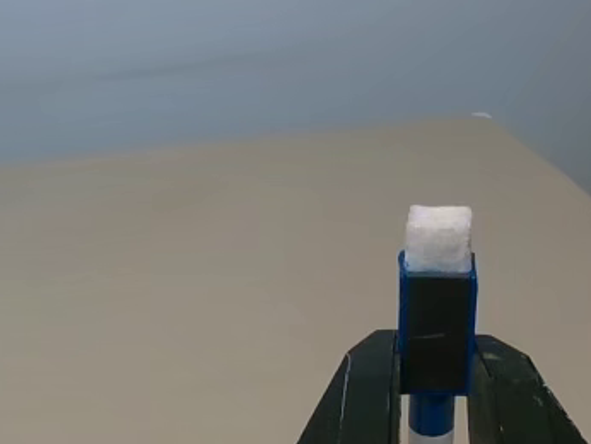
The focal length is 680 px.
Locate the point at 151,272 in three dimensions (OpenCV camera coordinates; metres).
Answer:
(-0.132, 0.048, 0.635)

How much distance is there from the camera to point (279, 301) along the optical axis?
0.556 m

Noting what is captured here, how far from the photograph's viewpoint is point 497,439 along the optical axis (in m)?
0.087

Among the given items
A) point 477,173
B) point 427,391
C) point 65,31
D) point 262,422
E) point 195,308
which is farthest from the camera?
point 65,31

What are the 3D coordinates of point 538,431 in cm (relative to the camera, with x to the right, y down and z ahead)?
(3.4, 2.9, 8.7)

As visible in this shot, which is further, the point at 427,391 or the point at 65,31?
the point at 65,31

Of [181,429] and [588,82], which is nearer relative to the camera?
[181,429]

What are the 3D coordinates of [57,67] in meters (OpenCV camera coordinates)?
(-0.438, -0.283, 1.328)

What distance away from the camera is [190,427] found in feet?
1.379

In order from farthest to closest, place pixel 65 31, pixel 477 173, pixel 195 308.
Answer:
pixel 65 31 > pixel 477 173 > pixel 195 308

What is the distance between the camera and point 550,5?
1349 millimetres

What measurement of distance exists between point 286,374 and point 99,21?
1019 mm

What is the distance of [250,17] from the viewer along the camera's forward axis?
1316 mm

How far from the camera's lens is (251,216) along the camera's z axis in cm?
73.8

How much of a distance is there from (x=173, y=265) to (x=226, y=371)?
19.2 cm

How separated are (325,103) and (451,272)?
130.9 cm

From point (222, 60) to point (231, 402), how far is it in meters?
1.005

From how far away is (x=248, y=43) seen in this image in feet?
4.379

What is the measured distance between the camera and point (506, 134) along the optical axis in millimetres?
931

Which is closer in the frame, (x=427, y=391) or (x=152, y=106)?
(x=427, y=391)

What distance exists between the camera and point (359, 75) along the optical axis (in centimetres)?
137.9

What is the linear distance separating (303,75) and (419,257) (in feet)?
4.241

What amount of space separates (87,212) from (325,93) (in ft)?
2.307
